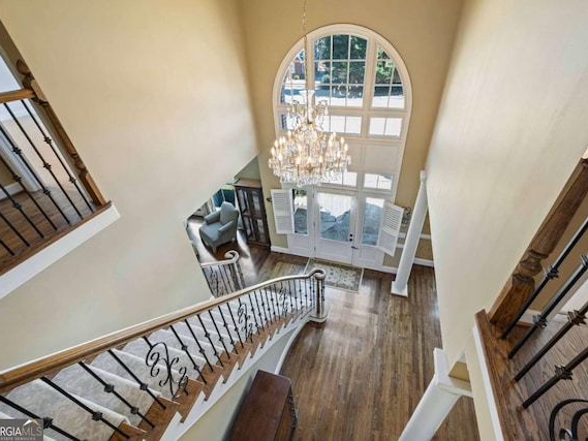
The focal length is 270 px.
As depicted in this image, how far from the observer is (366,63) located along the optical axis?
13.6 feet

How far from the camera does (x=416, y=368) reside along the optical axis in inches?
158

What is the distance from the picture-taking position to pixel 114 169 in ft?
8.66

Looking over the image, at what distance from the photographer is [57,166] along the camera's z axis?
112 inches

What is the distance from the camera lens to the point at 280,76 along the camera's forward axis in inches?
179

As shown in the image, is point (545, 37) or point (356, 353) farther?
point (356, 353)

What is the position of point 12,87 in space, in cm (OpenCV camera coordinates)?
(-232, -111, 237)

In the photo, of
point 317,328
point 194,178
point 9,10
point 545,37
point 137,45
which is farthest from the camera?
point 317,328

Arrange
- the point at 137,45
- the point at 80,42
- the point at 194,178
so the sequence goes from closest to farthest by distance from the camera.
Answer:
the point at 80,42
the point at 137,45
the point at 194,178

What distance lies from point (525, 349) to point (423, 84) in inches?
157

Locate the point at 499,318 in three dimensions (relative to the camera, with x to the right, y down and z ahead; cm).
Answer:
(101, 48, 126)

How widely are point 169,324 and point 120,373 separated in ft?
3.98

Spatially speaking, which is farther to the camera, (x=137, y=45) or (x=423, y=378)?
(x=423, y=378)

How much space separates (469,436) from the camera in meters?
3.29

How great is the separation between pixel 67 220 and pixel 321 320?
3.88 m

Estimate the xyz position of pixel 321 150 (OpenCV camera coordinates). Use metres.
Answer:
(0.33, -0.81, 3.09)

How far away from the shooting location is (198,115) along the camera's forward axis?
363 cm

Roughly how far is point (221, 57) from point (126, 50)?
62.6 inches

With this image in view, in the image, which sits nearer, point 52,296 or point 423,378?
point 52,296

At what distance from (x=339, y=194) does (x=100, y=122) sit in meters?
4.08

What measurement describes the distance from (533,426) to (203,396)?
1962 mm

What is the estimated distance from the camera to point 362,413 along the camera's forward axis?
11.8ft

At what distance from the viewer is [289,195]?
19.1 ft
